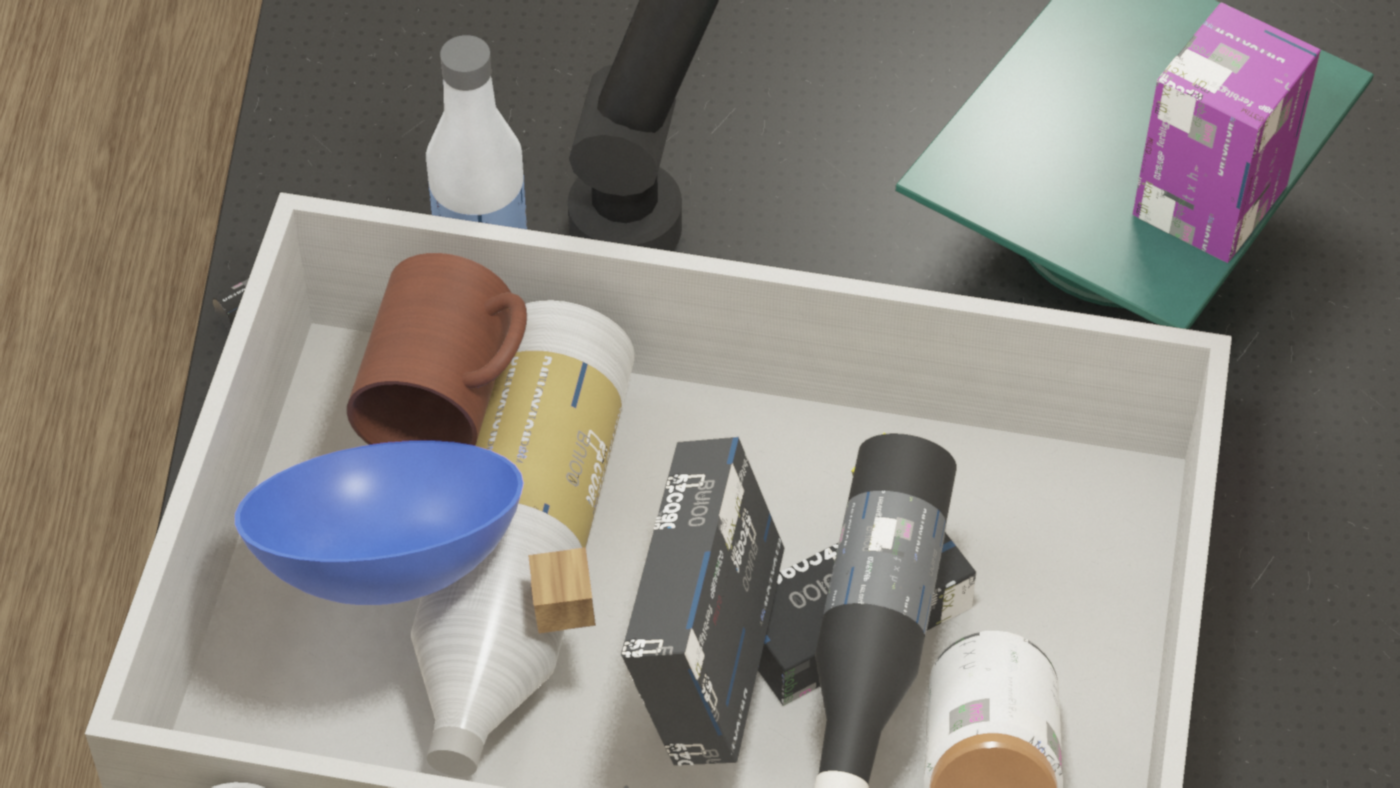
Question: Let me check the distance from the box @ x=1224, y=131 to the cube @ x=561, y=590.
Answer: approximately 0.49 m

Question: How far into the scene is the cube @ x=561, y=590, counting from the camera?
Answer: approximately 1.72 m

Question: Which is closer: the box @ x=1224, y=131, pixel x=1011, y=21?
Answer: the box @ x=1224, y=131

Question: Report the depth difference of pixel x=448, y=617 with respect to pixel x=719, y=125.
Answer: approximately -0.34 m

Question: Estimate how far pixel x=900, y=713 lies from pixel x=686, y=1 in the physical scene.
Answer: approximately 0.45 m

